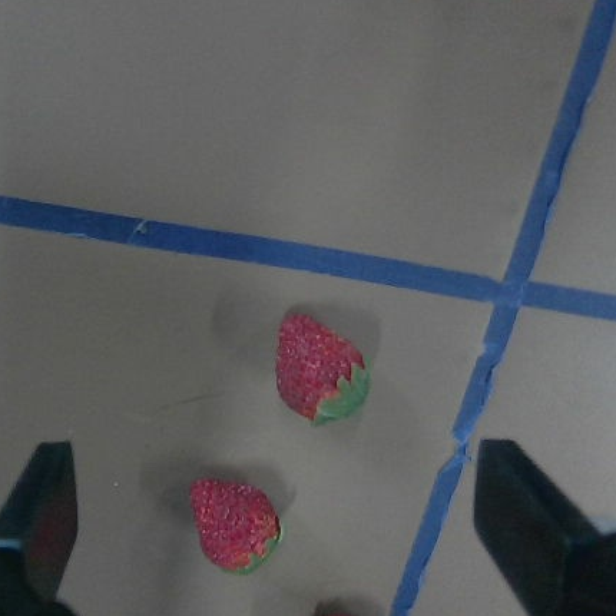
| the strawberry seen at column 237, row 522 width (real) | 1.2 inches |
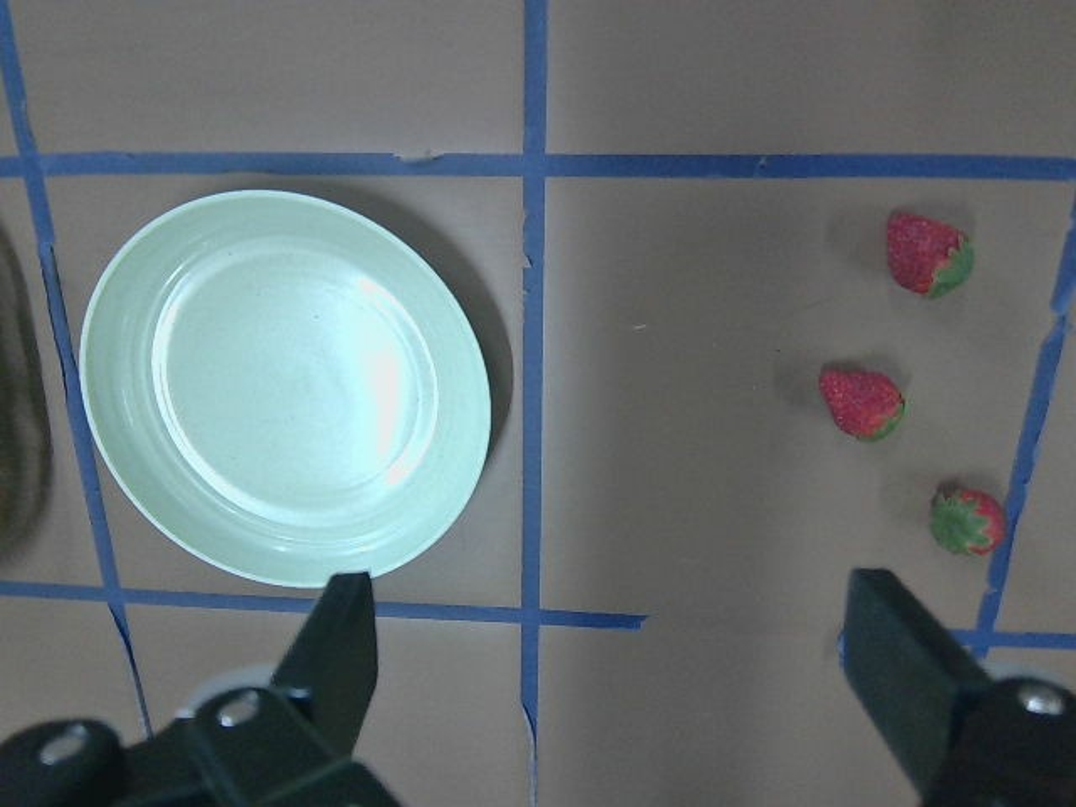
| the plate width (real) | 7.6 inches |
